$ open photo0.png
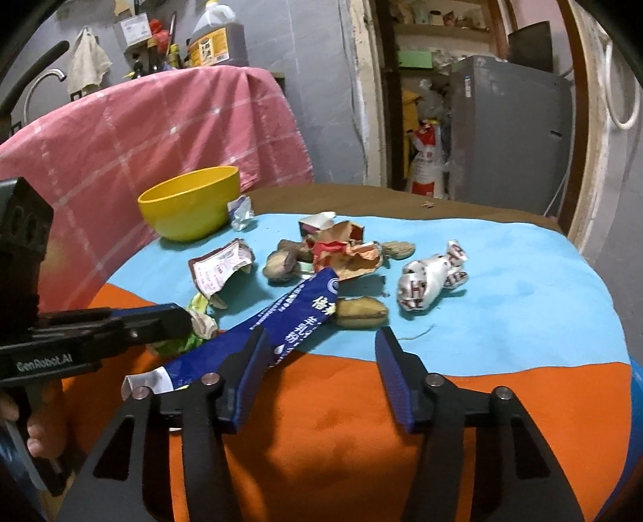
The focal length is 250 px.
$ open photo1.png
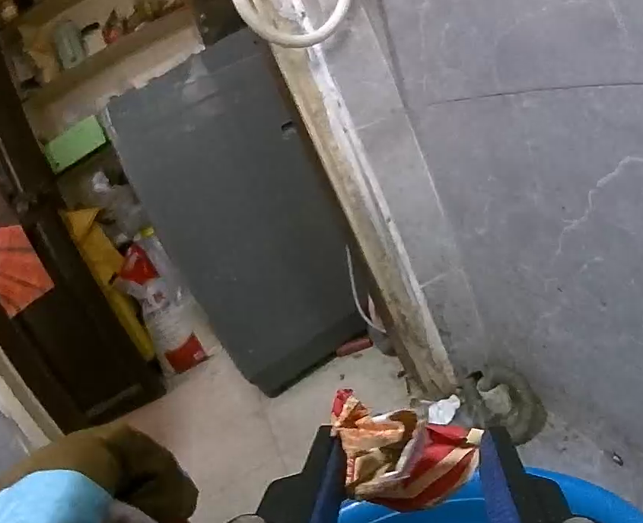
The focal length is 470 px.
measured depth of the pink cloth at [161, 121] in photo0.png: 26.5 cm.
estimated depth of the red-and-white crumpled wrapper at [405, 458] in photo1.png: 11.2 cm.
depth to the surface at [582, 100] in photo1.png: 37.2 cm.
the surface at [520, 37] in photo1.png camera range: 40.4 cm.
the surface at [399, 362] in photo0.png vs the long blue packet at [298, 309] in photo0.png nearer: The surface at [399, 362] in photo0.png.
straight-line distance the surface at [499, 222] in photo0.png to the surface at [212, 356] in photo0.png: 24.8 cm.
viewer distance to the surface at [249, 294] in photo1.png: 113.4 cm.
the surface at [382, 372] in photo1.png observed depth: 109.6 cm.
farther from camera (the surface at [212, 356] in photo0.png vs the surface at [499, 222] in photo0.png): The surface at [499, 222] in photo0.png.
